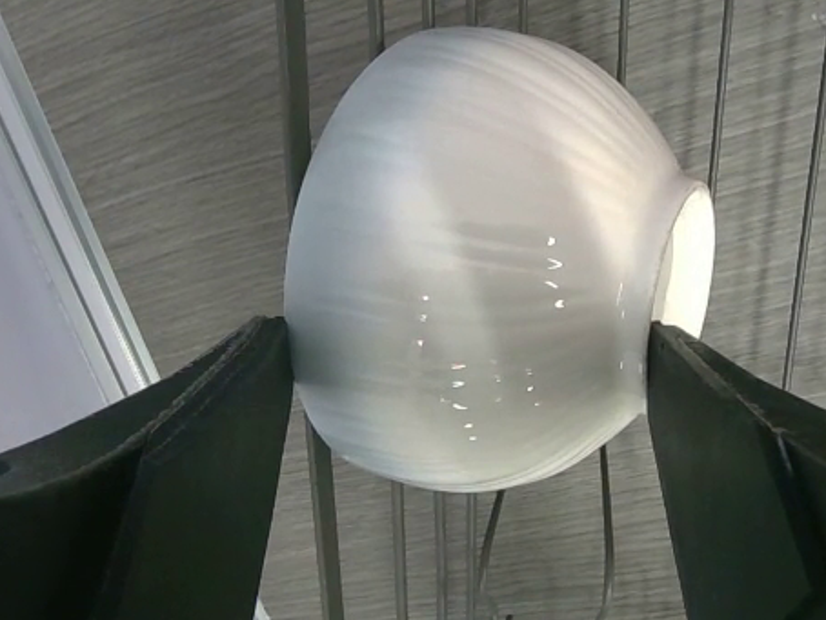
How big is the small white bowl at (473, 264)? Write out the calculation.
True span ~ 9.5 cm
Edge pixels: (442, 492), (554, 44)
Span in the image = sqrt((554 - 442)**2 + (492 - 44)**2) = 462 px
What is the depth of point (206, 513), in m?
0.098
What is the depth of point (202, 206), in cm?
27.4
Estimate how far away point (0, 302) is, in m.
0.308
